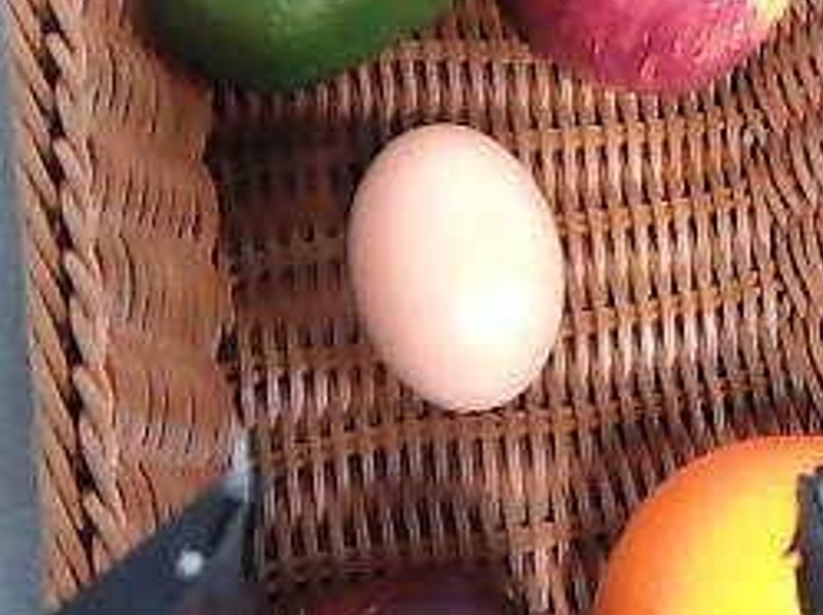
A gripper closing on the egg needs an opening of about 0.042 m.
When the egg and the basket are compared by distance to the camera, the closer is the egg.
